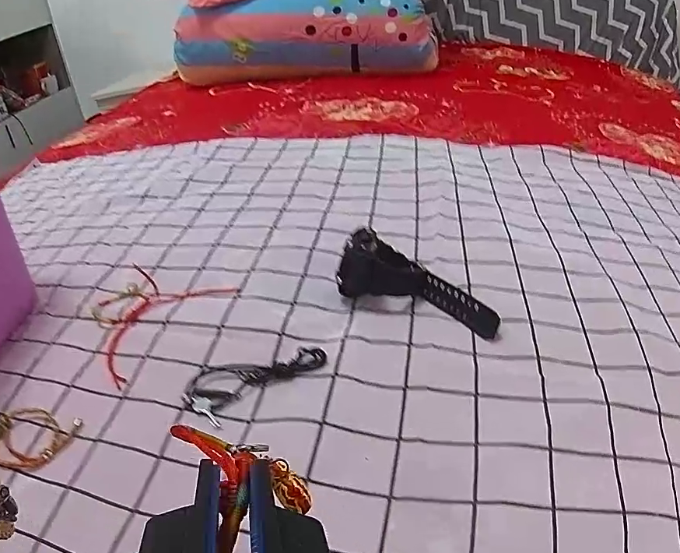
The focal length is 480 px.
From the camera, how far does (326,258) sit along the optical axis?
1.405 feet

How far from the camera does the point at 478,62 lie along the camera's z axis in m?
1.28

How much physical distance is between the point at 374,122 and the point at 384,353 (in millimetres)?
545

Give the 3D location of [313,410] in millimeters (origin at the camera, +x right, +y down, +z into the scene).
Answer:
(-15, 81, 286)

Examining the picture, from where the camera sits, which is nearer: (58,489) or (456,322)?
(58,489)

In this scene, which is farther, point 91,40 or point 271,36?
point 91,40

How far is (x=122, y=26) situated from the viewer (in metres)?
1.90

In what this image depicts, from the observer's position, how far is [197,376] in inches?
12.24

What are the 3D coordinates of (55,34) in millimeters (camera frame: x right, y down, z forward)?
(-1327, -1328, 1920)

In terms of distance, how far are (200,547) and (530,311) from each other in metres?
0.34

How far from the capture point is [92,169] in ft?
2.32

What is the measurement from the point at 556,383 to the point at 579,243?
209 millimetres

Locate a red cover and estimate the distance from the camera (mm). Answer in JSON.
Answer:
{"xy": [540, 93], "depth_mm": 1007}

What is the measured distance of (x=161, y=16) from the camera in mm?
1855

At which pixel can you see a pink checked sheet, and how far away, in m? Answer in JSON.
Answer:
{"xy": [540, 459], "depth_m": 0.249}

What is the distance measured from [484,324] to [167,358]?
0.761 feet

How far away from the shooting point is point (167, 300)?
0.38 meters

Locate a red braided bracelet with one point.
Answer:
[229, 452]

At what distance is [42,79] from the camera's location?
196.6 cm

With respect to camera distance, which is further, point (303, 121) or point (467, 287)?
point (303, 121)
